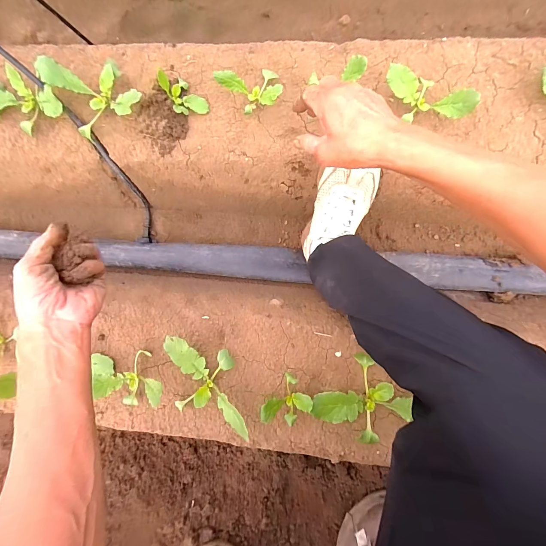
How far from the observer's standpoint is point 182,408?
483 mm

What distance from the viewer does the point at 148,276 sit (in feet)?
2.112

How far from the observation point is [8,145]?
0.574 metres

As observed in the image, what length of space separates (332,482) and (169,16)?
43.81 inches

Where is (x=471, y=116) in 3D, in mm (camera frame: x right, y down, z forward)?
(318, -252, 463)

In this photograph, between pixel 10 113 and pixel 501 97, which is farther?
pixel 10 113

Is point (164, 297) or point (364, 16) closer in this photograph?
point (164, 297)

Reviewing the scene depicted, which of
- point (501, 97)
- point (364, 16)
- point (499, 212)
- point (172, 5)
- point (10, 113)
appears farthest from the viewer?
point (172, 5)

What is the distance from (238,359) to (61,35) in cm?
90.4

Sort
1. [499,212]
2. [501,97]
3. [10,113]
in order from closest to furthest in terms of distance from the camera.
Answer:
[499,212], [501,97], [10,113]

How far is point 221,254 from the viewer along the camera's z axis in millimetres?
624

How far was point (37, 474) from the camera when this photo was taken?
23.8 centimetres

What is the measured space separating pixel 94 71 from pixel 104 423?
645 millimetres

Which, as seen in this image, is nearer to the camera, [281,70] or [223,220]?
[281,70]

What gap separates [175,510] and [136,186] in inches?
26.57

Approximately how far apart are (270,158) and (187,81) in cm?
21.0

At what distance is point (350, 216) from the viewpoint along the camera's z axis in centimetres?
49.6

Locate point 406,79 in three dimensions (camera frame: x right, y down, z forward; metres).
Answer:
(0.201, -0.291, 0.434)

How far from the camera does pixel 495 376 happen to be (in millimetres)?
191

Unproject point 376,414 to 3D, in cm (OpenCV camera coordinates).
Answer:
(16.6, 22.8, 46.3)

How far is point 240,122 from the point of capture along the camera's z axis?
19.97 inches

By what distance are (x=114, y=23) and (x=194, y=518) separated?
1132 millimetres

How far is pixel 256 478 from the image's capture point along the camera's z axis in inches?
23.78
